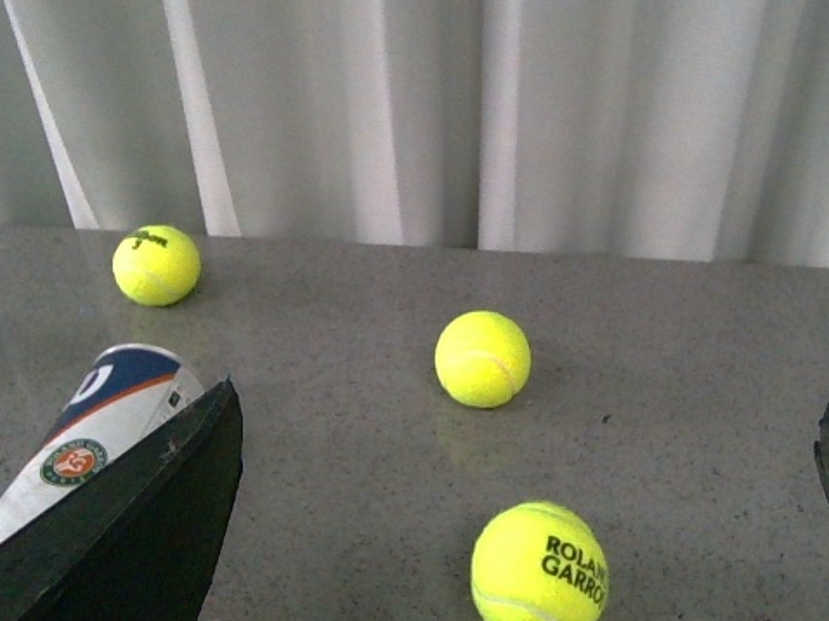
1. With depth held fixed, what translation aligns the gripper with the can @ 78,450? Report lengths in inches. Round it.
left: 8 inches / down: 7 inches
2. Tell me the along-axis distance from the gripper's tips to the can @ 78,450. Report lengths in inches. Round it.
7 inches
